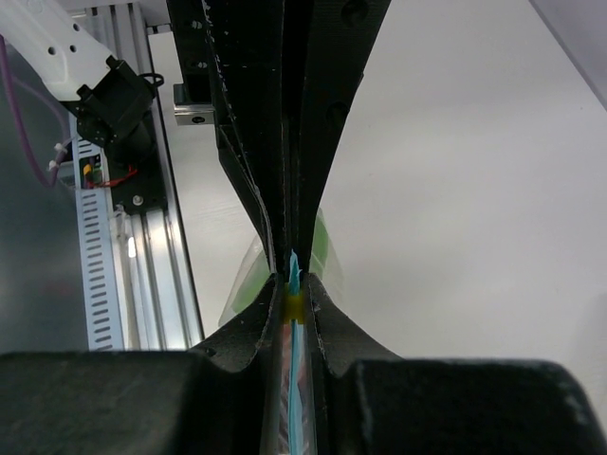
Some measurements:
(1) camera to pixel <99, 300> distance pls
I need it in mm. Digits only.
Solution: 457
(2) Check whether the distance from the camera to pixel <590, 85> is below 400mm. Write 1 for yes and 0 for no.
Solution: 0
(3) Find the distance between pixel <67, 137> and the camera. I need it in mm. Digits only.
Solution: 543
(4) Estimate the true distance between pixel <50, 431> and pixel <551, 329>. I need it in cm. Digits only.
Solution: 56.9
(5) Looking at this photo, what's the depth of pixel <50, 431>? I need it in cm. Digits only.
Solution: 3.0
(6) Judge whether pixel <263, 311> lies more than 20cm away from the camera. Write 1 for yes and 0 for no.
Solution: 0
